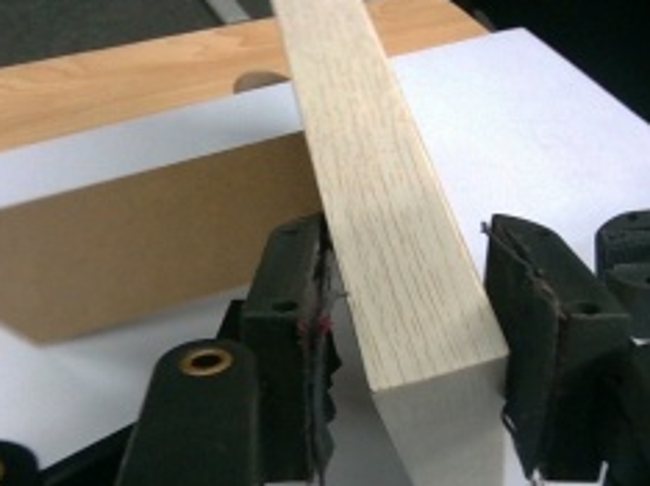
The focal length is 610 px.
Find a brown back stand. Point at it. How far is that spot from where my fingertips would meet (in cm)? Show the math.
Where the fingertips would meet: at (404, 287), depth ≈ 11.4 cm
Brown back stand: at (131, 248), depth ≈ 26.9 cm
Forward = object depth − fingertip depth = 26.9 − 11.4 = 15.5 cm
Right of the fingertips ≈ -10.8 cm
Down from the fingertips ≈ -0.7 cm
Total distance = √(forward² + right² + down²) = √(15.5² + (-10.8)² + (-0.7)²) = 18.9 cm
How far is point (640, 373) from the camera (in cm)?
6.8
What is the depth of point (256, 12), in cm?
159.4
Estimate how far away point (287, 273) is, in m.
0.09
